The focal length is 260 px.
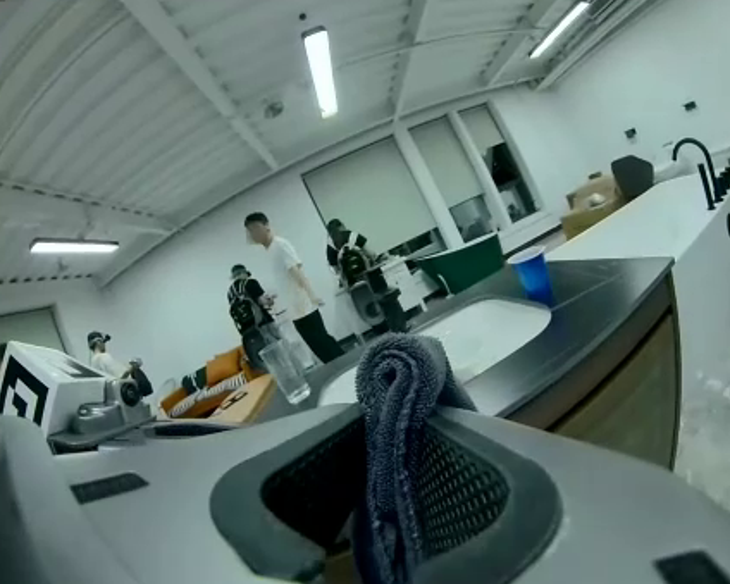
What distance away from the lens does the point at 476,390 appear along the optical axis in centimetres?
30.6

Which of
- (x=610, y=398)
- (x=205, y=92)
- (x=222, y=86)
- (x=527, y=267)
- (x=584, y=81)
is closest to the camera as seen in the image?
(x=610, y=398)

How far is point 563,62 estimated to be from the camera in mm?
2547

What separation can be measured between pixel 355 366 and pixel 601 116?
548.3 centimetres

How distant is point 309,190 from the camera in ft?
12.443

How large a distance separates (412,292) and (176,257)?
145.11 inches

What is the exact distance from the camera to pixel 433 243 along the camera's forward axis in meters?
3.987

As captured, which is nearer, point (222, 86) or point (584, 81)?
point (222, 86)

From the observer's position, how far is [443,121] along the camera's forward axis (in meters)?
3.735

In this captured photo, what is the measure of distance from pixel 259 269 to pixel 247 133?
1.969 m

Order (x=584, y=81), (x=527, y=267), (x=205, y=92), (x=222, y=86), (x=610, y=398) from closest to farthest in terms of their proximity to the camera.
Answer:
1. (x=610, y=398)
2. (x=527, y=267)
3. (x=205, y=92)
4. (x=222, y=86)
5. (x=584, y=81)

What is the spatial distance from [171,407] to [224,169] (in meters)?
3.661

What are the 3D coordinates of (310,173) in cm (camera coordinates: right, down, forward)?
(-86.3, -182.6, 376.9)

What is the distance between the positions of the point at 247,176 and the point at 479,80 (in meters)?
4.082

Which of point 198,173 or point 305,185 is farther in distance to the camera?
point 305,185

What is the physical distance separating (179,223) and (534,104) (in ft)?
20.928

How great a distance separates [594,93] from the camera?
2643 mm

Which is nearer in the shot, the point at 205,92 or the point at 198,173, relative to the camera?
the point at 205,92

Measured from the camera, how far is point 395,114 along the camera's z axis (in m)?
3.338

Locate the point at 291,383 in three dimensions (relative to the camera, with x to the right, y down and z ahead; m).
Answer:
(-0.160, 0.198, 0.546)

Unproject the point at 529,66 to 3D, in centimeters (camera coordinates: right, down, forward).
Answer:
(274.6, -386.3, 300.2)

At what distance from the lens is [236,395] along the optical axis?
2.092m

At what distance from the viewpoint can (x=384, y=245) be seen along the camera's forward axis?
3933 mm
